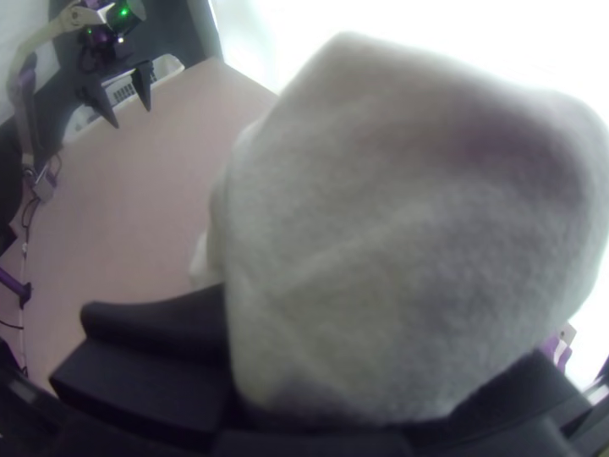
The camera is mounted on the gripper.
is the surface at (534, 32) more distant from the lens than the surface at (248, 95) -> No
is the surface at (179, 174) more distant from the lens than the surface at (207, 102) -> No
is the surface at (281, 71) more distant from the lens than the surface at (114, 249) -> Yes
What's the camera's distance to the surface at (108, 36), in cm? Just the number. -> 32.3
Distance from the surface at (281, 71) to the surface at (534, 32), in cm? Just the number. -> 71.5
